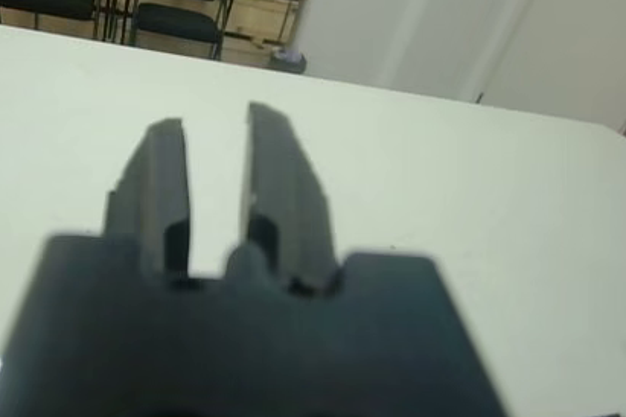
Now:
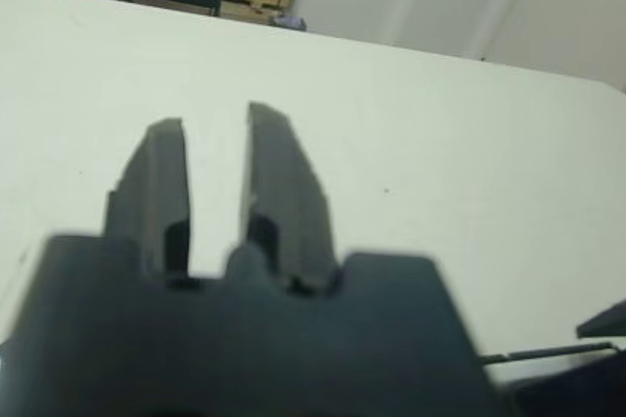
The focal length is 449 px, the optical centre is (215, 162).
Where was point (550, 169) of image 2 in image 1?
[554, 220]
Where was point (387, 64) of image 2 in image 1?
[388, 109]
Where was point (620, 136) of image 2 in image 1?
[622, 183]
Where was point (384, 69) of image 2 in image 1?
[385, 114]
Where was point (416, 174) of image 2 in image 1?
[420, 227]
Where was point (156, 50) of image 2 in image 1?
[160, 98]
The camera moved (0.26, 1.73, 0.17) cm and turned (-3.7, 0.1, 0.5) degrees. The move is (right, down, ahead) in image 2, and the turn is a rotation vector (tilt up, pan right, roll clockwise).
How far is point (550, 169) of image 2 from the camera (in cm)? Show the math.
Same point in image 1: (554, 220)
Lens distortion: small
With the camera's turn undone = (554, 220) rotated by (3.7, -0.1, -0.5) degrees = (551, 188)
Parallax in y = 188 - 169 = 19 px
Pixels from centre = 188 - 162 = 26 px
Depth = (focal length × move down - pixels from centre × move ahead) / parallax = (449 × 1.73 - 26 × 0.17) / 19 = (776.77 - 4.42) / 19 = 772.35 / 19 = 40.6 cm
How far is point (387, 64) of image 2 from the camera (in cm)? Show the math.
Same point in image 1: (388, 109)
Lens distortion: small
With the camera's turn undone = (388, 109) rotated by (3.7, -0.1, -0.5) degrees = (388, 78)
Parallax in y = 78 - 64 = 14 px
Pixels from centre = 78 - 162 = -84 px
Depth = (focal length × move down - pixels from centre × move ahead) / parallax = (449 × 1.73 - (-84) × 0.17) / 14 = (776.77 - (-14.28)) / 14 = 791.05 / 14 = 56.5 cm
